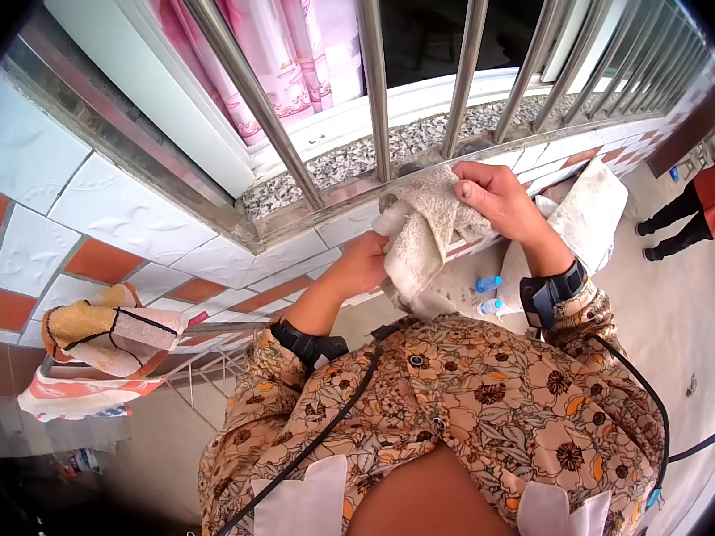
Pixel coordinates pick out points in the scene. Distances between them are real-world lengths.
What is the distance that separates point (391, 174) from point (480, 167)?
175mm

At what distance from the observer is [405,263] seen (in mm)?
263

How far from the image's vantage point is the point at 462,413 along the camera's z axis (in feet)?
0.573

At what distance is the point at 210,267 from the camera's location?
376mm

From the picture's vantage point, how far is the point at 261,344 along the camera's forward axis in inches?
12.68

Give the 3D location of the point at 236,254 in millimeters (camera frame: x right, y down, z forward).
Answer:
(-180, -20, 381)

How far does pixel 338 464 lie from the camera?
0.466ft

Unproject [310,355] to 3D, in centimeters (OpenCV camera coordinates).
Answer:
(-5.8, 10.6, 32.1)

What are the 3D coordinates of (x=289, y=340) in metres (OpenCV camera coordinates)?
(-0.081, 0.086, 0.310)

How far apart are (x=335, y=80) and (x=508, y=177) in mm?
311

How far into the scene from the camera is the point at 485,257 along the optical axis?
1315 millimetres

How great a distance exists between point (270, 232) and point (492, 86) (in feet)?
1.662

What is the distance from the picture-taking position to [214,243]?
324 millimetres

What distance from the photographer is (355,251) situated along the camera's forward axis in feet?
1.001

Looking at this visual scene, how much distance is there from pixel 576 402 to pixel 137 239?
45.9cm

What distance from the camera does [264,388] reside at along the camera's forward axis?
11.65 inches
